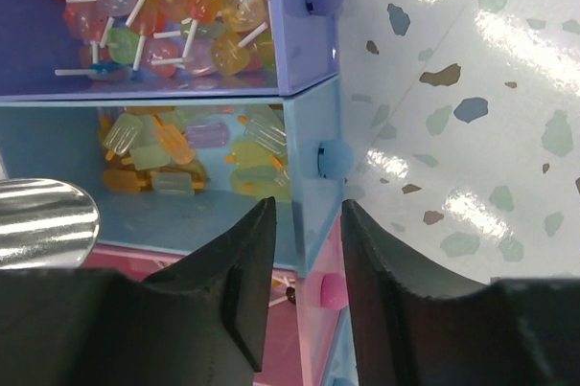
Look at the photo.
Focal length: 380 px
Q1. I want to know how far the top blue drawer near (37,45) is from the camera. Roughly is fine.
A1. 8 inches.

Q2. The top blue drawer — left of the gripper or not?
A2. Yes.

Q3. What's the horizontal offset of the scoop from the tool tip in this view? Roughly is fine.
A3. Left by 4 inches.

